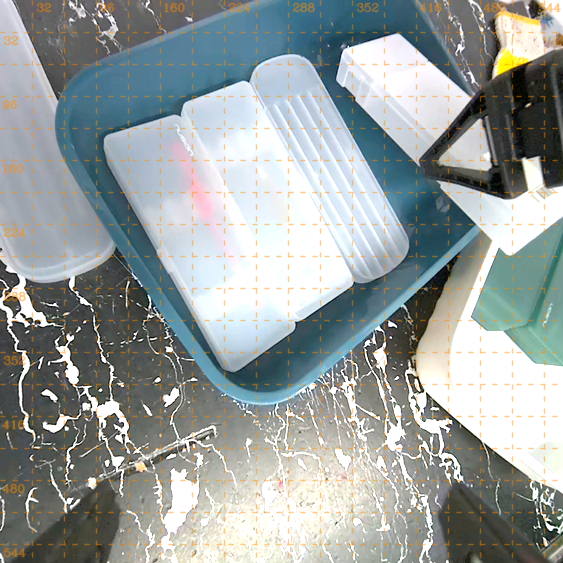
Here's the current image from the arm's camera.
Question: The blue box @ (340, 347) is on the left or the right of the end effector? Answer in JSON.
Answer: {"answer": "right"}

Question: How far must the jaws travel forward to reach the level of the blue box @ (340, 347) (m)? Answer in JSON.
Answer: {"answer_m": 0.15}

